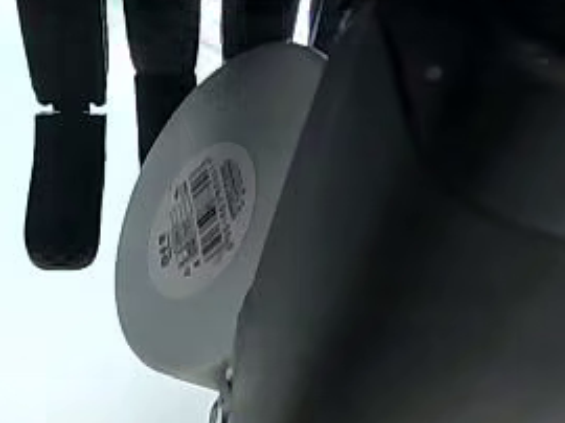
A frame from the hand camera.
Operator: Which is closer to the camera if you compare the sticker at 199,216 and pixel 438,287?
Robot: pixel 438,287
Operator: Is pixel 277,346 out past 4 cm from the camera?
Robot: yes
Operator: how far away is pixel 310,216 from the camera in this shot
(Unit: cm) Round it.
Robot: about 6 cm
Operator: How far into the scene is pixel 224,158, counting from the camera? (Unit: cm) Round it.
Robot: about 12 cm
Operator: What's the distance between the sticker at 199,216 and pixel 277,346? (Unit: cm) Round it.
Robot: about 6 cm
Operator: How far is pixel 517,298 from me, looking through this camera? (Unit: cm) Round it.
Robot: about 5 cm
